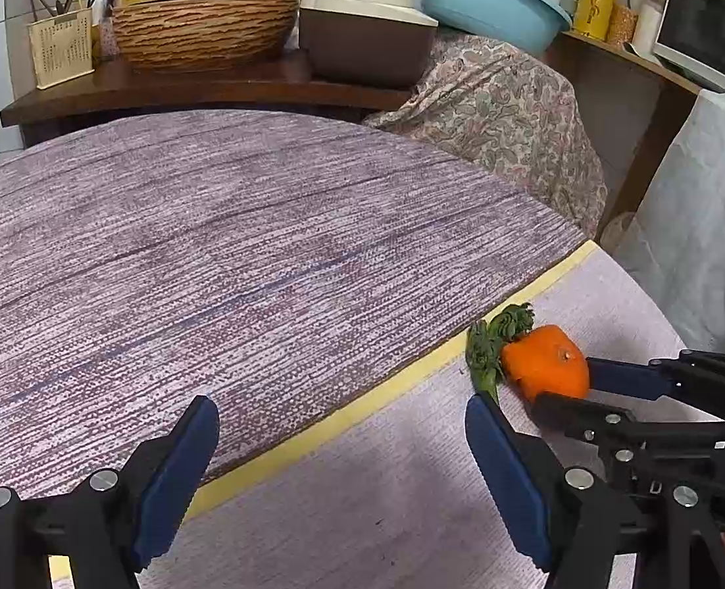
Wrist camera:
* **wooden counter position in the image:** (209, 88)
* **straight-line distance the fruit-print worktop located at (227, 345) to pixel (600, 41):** Not found
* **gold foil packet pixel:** Gold foil packet not found
* **pixel (73, 87) to pixel (255, 182) dist:** 59.6 centimeters
* **camera-to-pixel (408, 235) distance:** 28.4 centimeters
